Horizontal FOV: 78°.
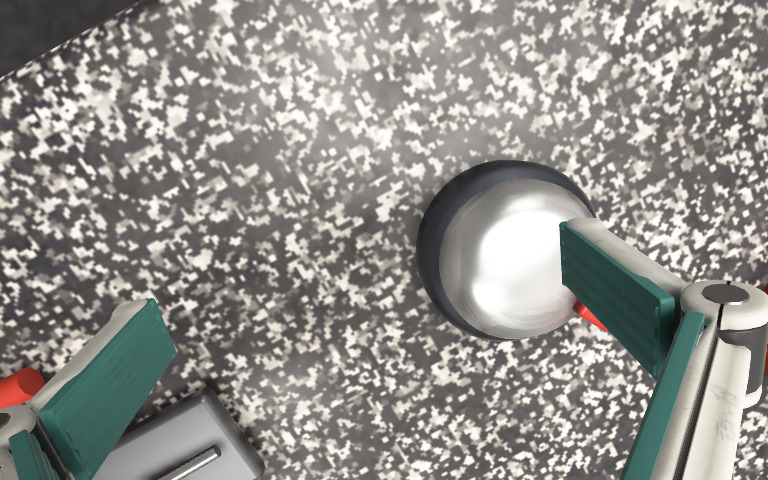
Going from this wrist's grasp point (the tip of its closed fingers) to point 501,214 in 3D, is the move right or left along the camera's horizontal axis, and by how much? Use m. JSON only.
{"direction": "right", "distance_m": 0.069}

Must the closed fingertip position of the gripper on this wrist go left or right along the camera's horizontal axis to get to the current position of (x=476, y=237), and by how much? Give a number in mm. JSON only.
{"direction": "right", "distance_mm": 56}

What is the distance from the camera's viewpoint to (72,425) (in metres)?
0.120

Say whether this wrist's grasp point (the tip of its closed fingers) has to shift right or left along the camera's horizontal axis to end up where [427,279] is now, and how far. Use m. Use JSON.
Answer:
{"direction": "right", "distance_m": 0.034}

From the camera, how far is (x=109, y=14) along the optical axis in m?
1.064

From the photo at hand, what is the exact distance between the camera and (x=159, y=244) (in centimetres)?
27.4

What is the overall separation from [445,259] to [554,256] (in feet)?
0.186

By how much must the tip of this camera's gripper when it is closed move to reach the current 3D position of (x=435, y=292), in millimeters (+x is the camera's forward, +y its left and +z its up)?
(103, -38, -13)

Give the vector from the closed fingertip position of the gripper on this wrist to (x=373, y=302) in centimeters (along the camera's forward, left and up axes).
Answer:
(12.4, -0.2, -2.1)

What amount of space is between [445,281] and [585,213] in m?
0.083

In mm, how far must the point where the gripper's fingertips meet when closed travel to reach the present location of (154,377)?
75

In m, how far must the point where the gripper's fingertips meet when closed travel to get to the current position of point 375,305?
0.127

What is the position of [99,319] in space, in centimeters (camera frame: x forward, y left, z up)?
(27.9, 16.8, -4.7)

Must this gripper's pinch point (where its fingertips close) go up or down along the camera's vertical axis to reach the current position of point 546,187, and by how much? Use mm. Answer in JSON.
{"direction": "up", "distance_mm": 46}

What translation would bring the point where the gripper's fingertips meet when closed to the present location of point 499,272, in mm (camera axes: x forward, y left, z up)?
(75, -69, 1)

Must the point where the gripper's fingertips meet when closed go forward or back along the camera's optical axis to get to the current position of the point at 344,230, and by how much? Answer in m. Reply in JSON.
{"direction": "forward", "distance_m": 0.112}

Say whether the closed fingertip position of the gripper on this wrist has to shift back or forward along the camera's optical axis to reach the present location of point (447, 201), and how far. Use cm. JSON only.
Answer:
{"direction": "forward", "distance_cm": 9.4}

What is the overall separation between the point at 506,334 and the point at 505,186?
0.081 meters

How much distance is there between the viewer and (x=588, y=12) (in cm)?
27.1

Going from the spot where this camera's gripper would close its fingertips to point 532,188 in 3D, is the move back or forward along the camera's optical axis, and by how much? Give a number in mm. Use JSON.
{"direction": "forward", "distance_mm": 77}
